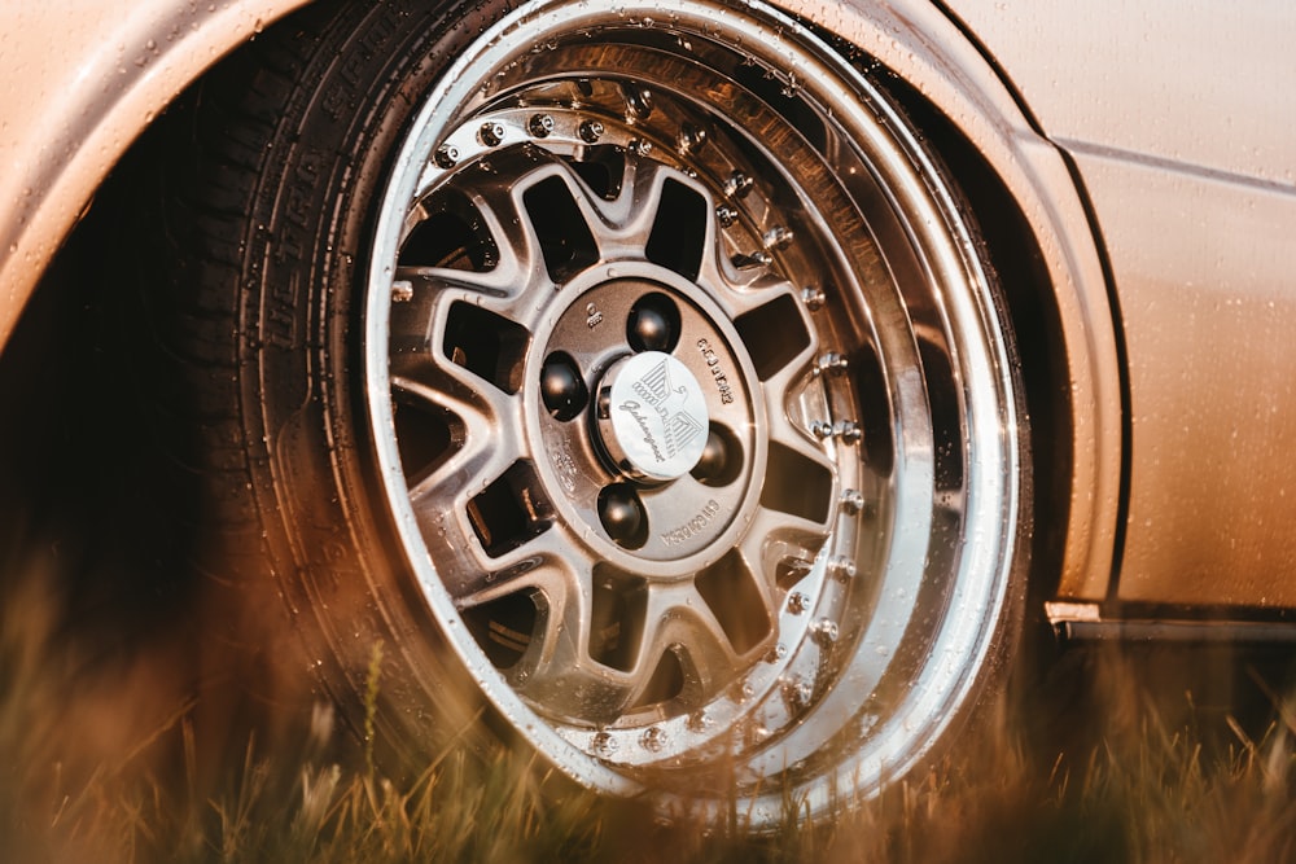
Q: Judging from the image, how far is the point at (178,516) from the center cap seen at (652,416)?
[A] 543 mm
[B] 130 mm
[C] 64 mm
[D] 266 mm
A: [D]
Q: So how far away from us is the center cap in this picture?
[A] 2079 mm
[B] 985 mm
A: [B]
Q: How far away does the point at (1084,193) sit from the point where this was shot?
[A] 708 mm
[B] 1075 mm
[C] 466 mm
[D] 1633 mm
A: [B]
